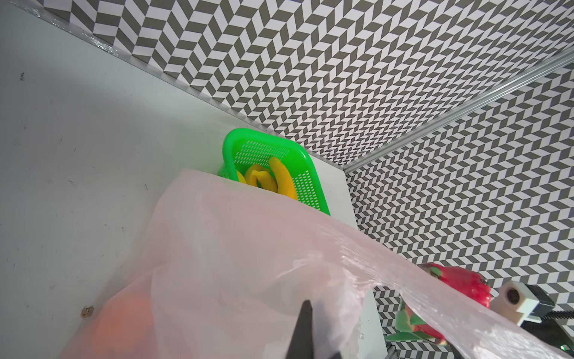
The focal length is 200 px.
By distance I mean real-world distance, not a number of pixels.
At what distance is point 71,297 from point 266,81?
1.574 feet

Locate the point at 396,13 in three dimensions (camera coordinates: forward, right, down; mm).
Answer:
(403, 177, -343)

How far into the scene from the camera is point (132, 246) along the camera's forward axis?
0.943ft

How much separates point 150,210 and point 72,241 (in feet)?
0.29

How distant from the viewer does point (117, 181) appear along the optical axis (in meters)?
0.30

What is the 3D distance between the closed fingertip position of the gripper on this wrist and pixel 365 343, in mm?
701

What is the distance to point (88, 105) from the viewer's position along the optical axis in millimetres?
305

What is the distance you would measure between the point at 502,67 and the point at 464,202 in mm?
392

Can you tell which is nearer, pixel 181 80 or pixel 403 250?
pixel 181 80

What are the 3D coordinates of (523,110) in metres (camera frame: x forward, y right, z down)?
(0.633, 0.679, -0.258)

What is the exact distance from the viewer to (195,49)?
392 millimetres

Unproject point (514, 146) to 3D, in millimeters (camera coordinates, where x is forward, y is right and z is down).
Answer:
(636, 656, -152)

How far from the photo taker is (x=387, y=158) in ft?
2.90

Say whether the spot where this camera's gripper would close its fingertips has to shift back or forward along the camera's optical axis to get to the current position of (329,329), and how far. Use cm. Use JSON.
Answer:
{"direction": "back", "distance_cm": 2.2}

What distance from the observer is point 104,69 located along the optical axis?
0.34 metres

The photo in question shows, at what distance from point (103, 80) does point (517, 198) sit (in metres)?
1.04

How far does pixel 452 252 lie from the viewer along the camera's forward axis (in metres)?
0.70

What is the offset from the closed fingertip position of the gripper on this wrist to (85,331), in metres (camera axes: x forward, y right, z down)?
(0.136, -0.256, 0.093)

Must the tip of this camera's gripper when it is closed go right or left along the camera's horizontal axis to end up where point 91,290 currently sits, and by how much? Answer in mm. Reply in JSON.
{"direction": "left", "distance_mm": 265}

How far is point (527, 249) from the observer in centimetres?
59.3

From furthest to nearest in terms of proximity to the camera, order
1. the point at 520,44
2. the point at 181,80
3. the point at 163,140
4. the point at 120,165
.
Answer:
the point at 520,44 > the point at 181,80 > the point at 163,140 > the point at 120,165

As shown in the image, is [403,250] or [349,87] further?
[403,250]

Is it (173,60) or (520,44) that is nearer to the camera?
(173,60)

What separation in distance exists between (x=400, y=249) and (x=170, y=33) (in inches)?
35.41

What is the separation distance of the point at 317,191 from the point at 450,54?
0.47 metres

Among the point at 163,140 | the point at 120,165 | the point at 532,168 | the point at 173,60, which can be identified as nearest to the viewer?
the point at 120,165

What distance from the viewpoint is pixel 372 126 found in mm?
727
